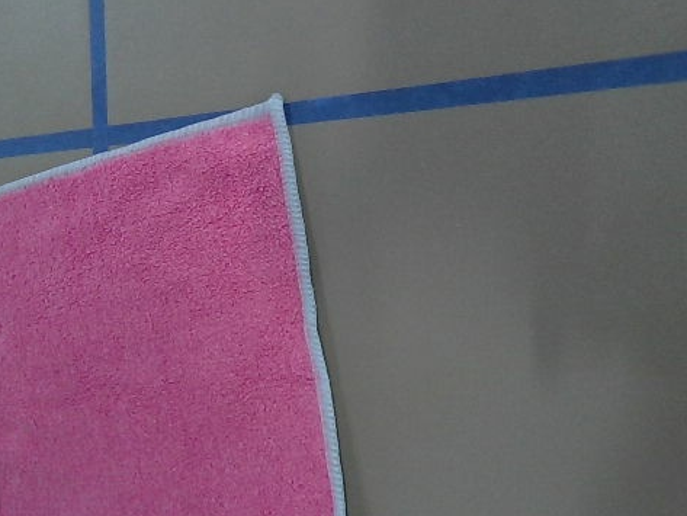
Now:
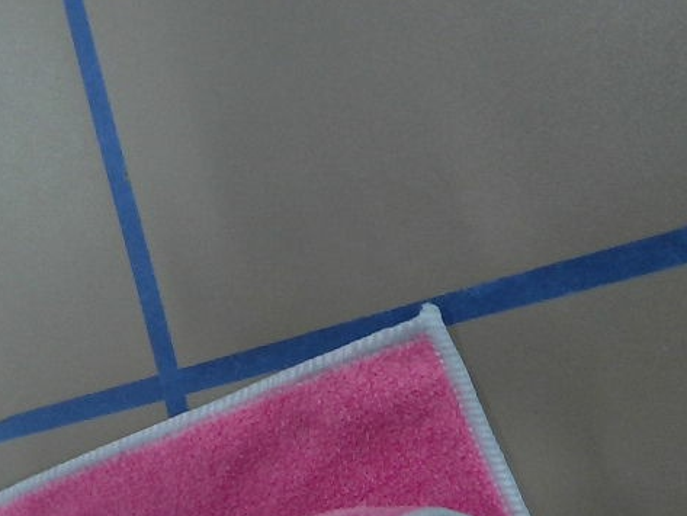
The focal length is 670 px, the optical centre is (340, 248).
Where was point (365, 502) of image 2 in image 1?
[206, 230]
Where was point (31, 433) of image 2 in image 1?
out of view
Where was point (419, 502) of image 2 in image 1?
[239, 233]
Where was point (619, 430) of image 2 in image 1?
[376, 198]
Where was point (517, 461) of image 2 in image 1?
[309, 213]
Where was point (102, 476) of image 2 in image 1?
[35, 193]
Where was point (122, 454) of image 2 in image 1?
[52, 178]
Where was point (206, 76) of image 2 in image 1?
out of view
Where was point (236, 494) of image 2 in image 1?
[122, 216]
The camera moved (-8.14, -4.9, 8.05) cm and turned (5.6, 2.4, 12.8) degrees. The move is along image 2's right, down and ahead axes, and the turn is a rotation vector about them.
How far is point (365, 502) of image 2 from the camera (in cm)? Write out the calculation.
In image 1: (206, 230)
Lens distortion: small
Corrected for the turn = (206, 230) rotated by (-5.6, -2.4, -12.8) degrees = (183, 329)
Parallax in x = 183 - 365 = -182 px
Pixels from centre = 183 - 340 = -157 px
Depth = (focal length * move right - pixels from centre * move ahead) / parallax = (670 * (-8.14) - (-157) * 8.05) / (-182) = (-5453.8 - (-1263.85)) / (-182) = -4189.95 / (-182) = 23.0 cm
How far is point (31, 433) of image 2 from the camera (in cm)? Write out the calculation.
In image 1: out of view, so can't triangulate
Estimated depth ≈ 29.3 cm
